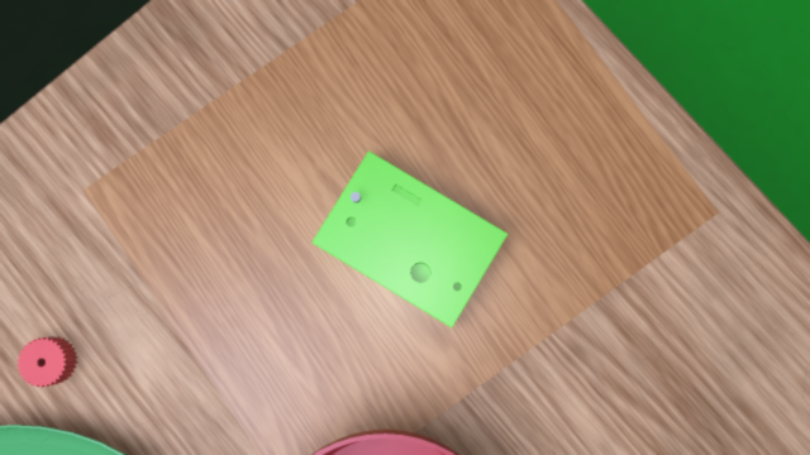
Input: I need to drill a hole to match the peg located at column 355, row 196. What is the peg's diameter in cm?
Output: 0.6
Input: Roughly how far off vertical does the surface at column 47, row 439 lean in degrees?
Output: 60
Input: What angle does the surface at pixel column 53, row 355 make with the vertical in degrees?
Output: 89
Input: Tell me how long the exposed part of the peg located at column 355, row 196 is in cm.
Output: 0.7
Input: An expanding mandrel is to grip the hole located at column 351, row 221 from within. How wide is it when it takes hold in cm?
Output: 0.6
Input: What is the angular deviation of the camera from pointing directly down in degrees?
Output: 6
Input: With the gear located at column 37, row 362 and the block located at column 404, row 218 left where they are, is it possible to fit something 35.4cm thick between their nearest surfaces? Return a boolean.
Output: False
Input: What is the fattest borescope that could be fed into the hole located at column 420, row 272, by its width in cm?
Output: 1.2
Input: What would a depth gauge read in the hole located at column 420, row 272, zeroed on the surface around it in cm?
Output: 1.2
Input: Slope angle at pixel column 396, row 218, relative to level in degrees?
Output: 0
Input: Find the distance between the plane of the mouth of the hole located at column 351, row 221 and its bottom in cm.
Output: 0.5
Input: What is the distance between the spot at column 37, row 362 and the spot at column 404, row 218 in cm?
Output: 24.4
